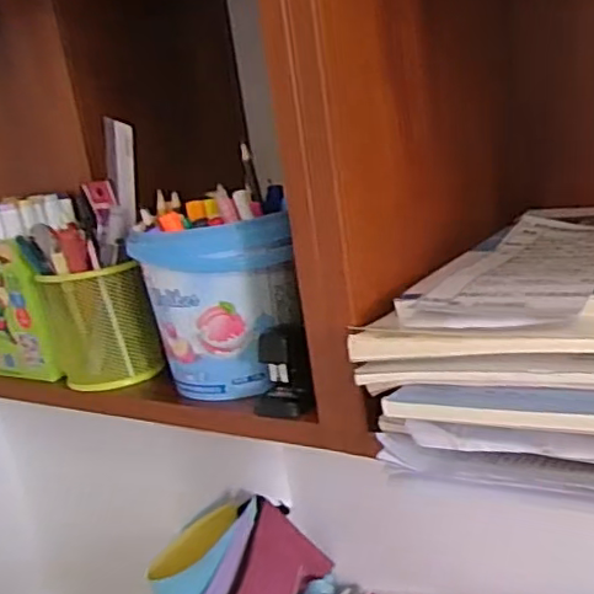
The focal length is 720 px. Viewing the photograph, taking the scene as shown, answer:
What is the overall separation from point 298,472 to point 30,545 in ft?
1.35

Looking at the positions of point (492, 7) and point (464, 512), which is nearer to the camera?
point (492, 7)

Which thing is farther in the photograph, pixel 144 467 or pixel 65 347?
pixel 144 467

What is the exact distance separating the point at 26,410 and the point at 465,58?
64.9 cm

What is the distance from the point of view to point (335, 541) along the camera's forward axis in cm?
95.4

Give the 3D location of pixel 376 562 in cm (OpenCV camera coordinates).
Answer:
(10.8, 36.1, 95.6)

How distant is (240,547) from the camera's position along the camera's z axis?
784 millimetres

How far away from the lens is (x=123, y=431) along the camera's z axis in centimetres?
102.1

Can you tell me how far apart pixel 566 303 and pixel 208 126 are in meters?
0.41

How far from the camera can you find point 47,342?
2.148 ft

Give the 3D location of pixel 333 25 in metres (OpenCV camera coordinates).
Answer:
(0.021, -0.146, 0.403)

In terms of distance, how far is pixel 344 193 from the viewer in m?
0.42

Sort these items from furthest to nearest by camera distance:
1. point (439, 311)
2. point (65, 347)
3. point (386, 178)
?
point (65, 347) > point (386, 178) > point (439, 311)

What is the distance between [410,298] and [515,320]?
0.250 ft

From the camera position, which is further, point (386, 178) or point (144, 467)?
point (144, 467)

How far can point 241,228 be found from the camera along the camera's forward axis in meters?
0.51

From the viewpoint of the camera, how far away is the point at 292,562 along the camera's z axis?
2.862 ft

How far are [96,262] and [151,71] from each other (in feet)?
0.61

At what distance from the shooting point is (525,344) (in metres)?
0.35

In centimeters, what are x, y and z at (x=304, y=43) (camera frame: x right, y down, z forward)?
(0.5, -13.5, 39.9)

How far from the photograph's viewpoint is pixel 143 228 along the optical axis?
0.55 m

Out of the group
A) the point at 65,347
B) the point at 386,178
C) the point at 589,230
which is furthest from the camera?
the point at 65,347

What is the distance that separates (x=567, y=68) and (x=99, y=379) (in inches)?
18.24
